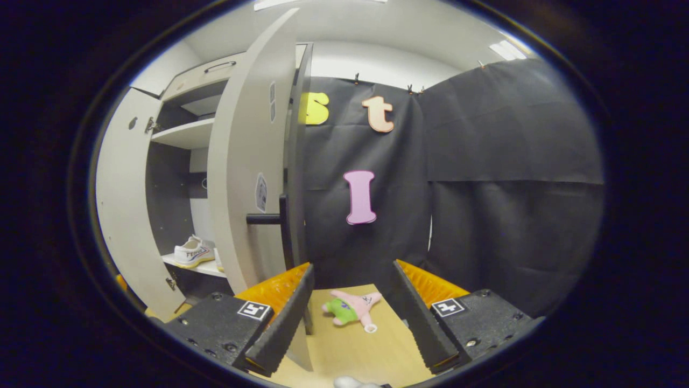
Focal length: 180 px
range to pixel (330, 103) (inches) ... 33.9
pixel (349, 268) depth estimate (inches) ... 36.8
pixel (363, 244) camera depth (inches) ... 37.0
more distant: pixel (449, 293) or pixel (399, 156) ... pixel (399, 156)
